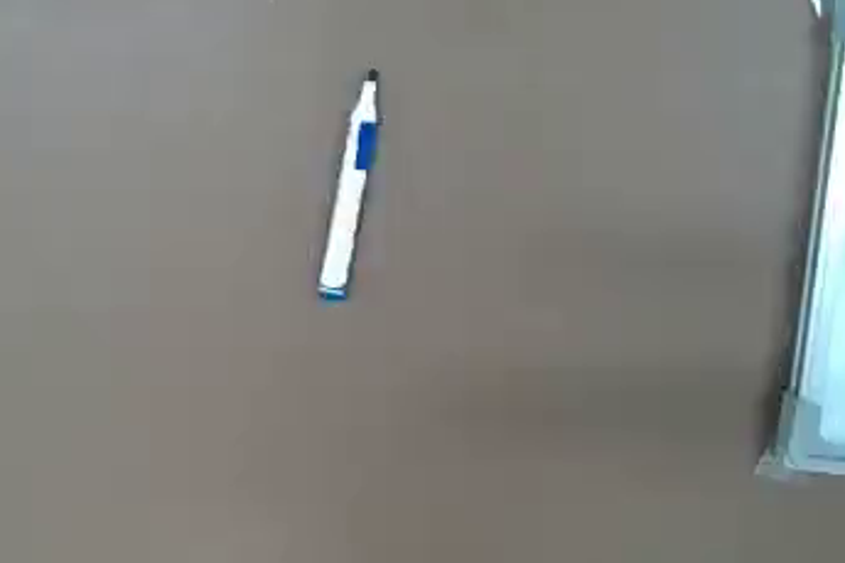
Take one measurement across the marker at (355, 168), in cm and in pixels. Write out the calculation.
Real size ≈ 13.4 cm
Edges: (330, 297), (374, 73)
Size in pixels = √((374 - 330)² + (297 - 73)²) = 228 px
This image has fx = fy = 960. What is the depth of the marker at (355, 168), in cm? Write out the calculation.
Distance from the camera = focal length × real size / size in pixels = 960 × 13.4 / 228 = 56.4 cm
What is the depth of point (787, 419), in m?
0.564
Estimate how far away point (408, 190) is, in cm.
56.8
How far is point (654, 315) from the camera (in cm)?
57.0
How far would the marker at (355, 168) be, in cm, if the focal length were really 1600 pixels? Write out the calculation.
Distance from the camera = focal length × real size / size in pixels = 1600 × 13.4 / 228 = 94.0 cm
